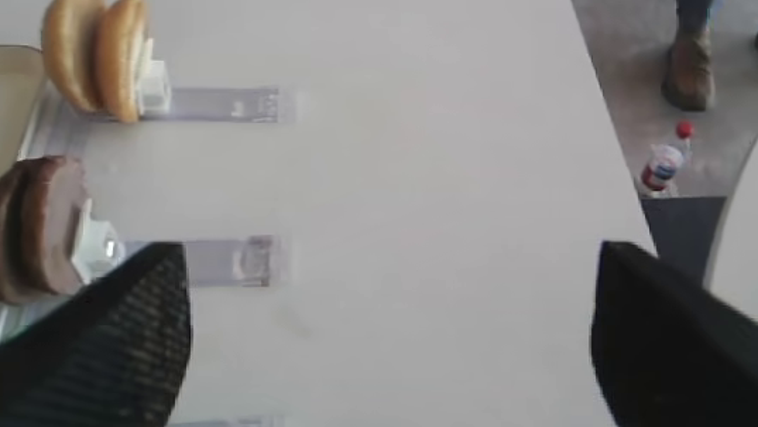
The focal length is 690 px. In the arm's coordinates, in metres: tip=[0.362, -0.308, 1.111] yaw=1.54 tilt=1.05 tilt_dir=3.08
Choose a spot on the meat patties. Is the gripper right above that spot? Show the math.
Meat patties: at (30, 228)
Where the gripper would land: below the picture
Offset right in the picture ≈ -0.190 m
Offset up in the picture ≈ 0.153 m
Picture right, in the arm's axes = (cos(yaw), sin(yaw)) = (cos(1.54), sin(1.54)) = (0.031, 1.000)
Picture up, in the arm's axes = (-sin(yaw), cos(yaw)) = (-1.000, 0.031)
Move = offset right × picture right + offset up × picture up = -0.190 × (0.031, 1.000) + 0.153 × (-1.000, 0.031) = (-0.159, -0.185) m
New position = tip + move = (0.362, -0.308) + (-0.159, -0.185) = (0.203, -0.493) m
Distance to move = √((-0.159)² + (-0.185)²) = 0.244 m
Lined up (within 0.02 m)? 0.244 ≥ 0.02, so no
